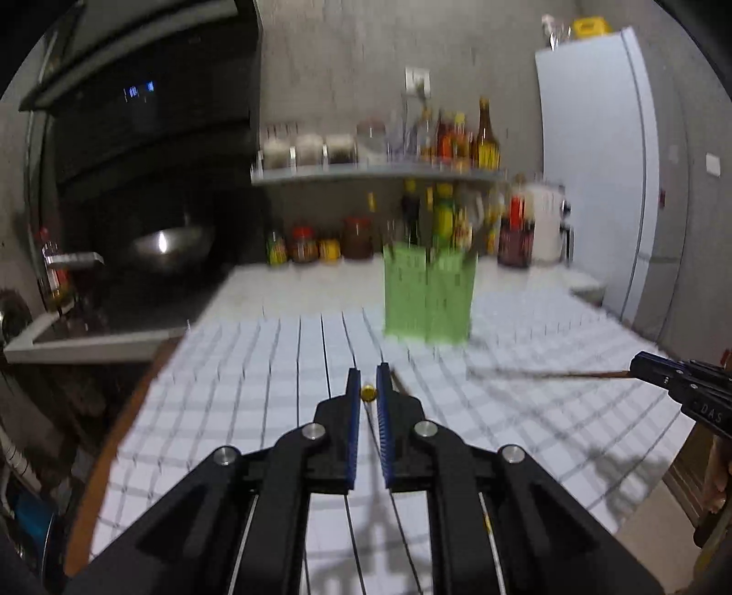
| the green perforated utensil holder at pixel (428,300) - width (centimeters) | 13.4 |
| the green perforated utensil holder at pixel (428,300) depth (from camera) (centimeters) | 41.4 |
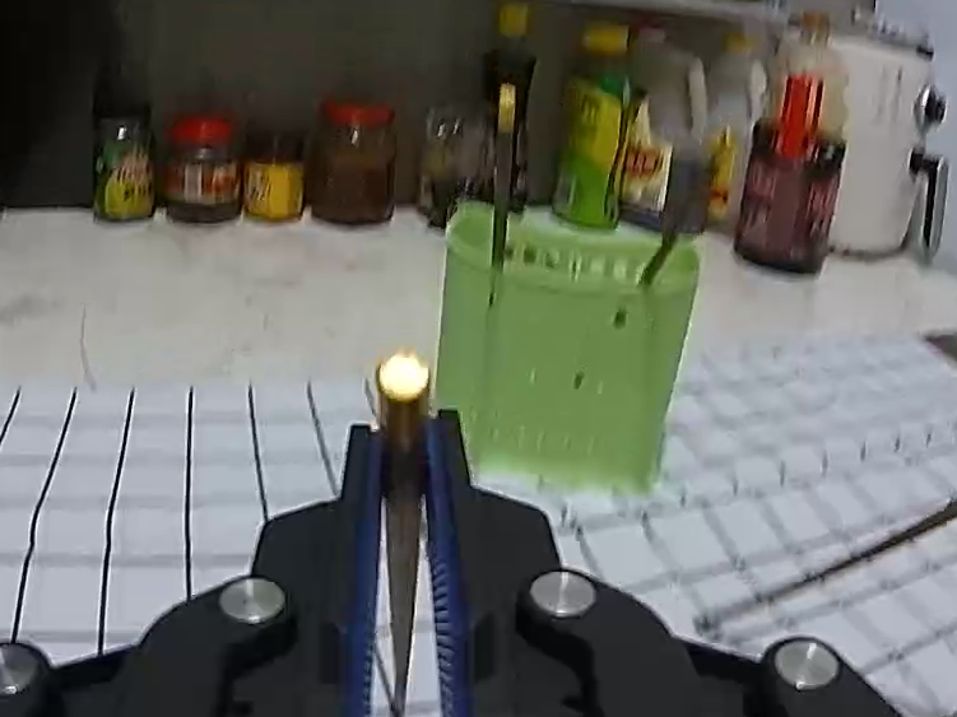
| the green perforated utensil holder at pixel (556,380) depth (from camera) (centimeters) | 41.9 |
